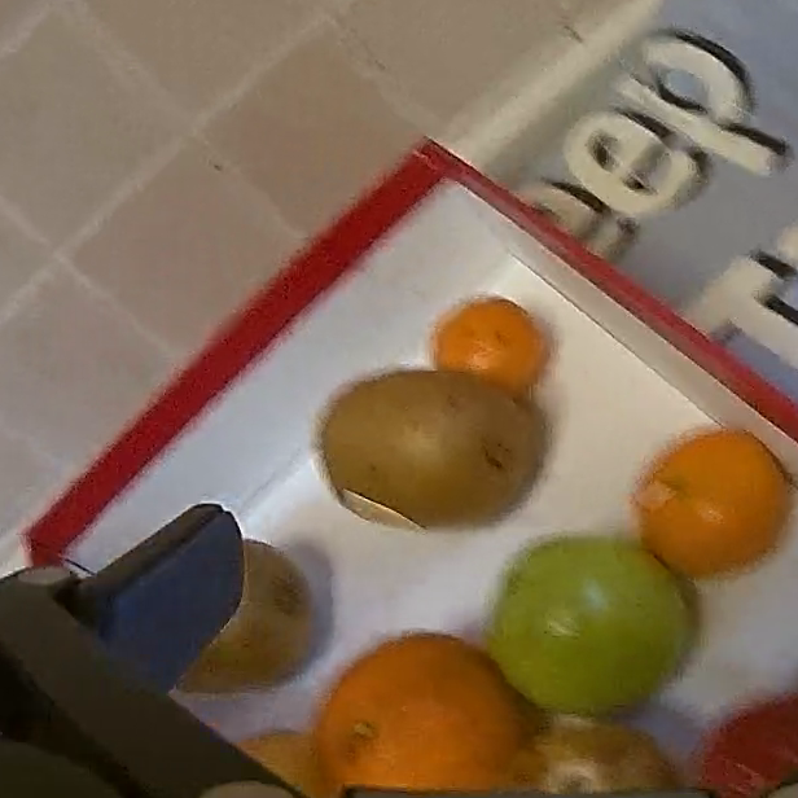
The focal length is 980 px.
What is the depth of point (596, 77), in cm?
40.0
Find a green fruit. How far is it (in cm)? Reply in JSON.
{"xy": [592, 622], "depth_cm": 22.3}
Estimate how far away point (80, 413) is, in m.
0.381
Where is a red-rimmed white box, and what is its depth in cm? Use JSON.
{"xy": [434, 236], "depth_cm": 36.0}
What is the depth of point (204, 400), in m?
0.340
